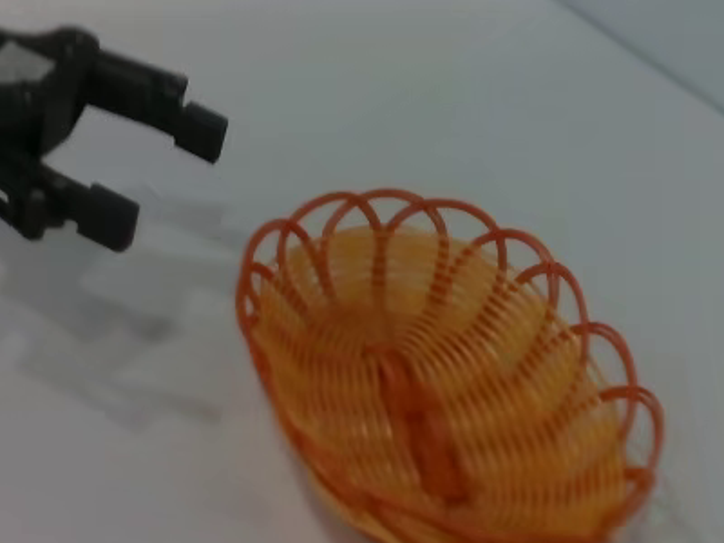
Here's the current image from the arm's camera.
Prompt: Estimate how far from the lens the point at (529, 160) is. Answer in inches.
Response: 21.6 in.

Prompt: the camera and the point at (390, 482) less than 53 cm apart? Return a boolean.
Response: True

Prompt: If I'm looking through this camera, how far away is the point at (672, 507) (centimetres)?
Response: About 36.3 cm from the camera.

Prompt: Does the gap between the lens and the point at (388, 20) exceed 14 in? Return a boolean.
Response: True

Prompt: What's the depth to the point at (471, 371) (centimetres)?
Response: 39.8 cm or so.

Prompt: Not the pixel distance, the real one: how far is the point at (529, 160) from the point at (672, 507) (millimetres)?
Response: I get 229 mm.

